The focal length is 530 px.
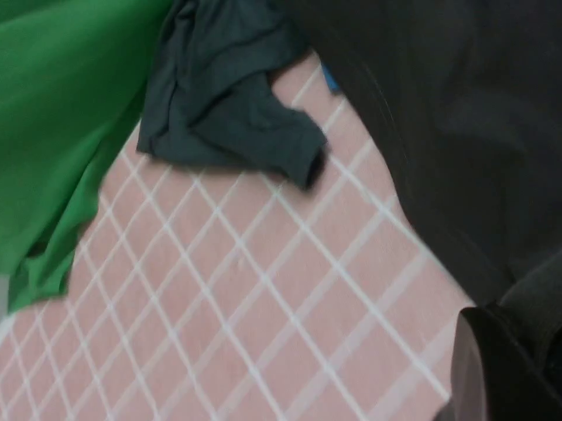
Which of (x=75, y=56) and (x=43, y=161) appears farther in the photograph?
(x=43, y=161)

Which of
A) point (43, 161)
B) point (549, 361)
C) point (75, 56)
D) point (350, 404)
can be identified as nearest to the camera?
point (549, 361)

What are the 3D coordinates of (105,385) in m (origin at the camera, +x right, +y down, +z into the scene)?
(-0.155, 0.155, 0.477)

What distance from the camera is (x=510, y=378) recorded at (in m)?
0.088

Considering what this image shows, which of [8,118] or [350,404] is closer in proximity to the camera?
[350,404]

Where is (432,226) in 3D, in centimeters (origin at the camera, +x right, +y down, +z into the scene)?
(8.8, 0.9, 30.4)

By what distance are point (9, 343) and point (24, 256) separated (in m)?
0.113

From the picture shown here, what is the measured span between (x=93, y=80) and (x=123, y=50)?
38mm

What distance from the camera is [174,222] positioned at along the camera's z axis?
470 millimetres

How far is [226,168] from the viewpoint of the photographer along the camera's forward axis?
0.440m

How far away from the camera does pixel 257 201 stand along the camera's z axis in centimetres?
41.1

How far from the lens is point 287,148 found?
0.375 m

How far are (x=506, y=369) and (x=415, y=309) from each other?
22.1cm

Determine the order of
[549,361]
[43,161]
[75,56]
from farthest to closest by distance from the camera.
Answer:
[43,161] → [75,56] → [549,361]

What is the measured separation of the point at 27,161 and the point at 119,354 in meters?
0.196

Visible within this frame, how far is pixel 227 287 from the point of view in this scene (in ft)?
1.342

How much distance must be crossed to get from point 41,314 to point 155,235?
191 mm

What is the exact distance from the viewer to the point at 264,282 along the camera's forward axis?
0.386 meters

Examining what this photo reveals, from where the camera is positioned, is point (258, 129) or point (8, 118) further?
point (8, 118)

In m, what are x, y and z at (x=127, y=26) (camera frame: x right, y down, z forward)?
(-0.131, -0.158, 0.465)

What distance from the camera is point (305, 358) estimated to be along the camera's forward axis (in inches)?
13.66

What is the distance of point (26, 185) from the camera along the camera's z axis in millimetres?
513

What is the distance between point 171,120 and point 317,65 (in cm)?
15.2
